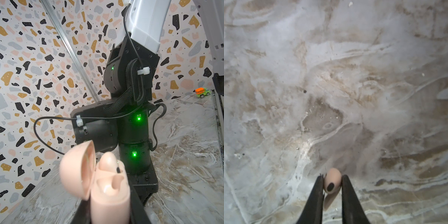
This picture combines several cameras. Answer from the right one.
Query: What's the depth to the spot at pixel (x=349, y=76)? Round it. Answer in a sentence.
Result: The camera is 10 centimeters from the spot at pixel (x=349, y=76).
Query: Let me know how far beyond the spot at pixel (x=355, y=197) the pink earbud seen at (x=332, y=184) sits along the viewing direction. Round it. Answer in a sentence.
Result: Depth difference is 3 centimeters.
Query: Checking: how far is the spot at pixel (x=238, y=214) from my camera right now? Round it. Tell me briefly.
Result: Roughly 13 centimeters from the viewpoint.
Query: distance from camera to the spot at pixel (x=368, y=54)? Round it. Tell me briefly.
Result: Maybe 10 centimeters.
